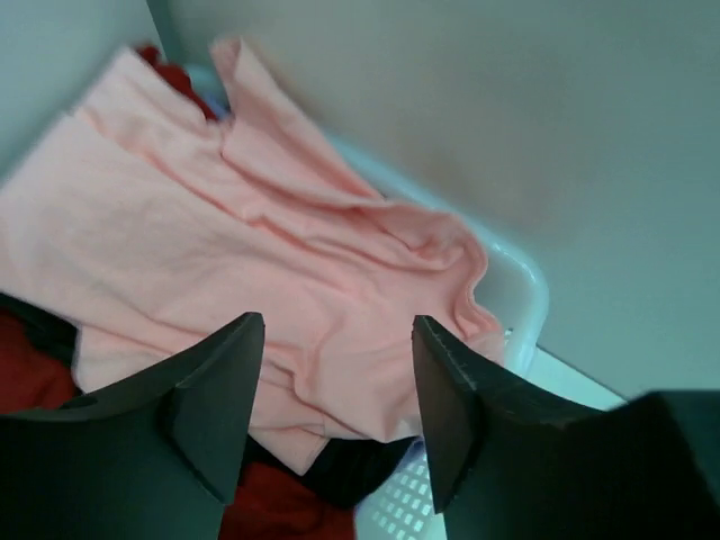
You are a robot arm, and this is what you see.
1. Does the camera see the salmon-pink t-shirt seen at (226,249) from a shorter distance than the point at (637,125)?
No.
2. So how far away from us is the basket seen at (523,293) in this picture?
32.1 cm.
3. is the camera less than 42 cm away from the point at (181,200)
Yes.
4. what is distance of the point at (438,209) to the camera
31.1 cm.
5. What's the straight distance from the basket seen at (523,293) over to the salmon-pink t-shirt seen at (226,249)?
21.6 cm.
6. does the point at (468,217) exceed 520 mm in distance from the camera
No.
